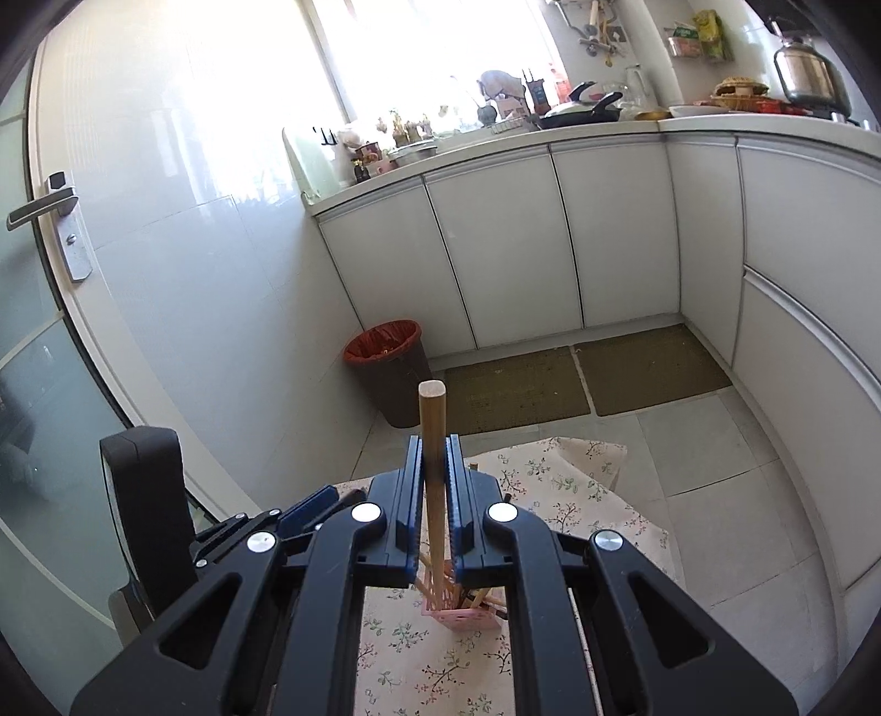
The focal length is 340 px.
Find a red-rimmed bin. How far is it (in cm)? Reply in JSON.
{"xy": [386, 359], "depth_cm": 98.1}
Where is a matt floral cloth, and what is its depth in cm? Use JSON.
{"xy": [539, 473], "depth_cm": 51.2}
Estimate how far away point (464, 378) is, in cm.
128.2
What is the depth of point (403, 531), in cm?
7.2
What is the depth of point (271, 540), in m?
0.060
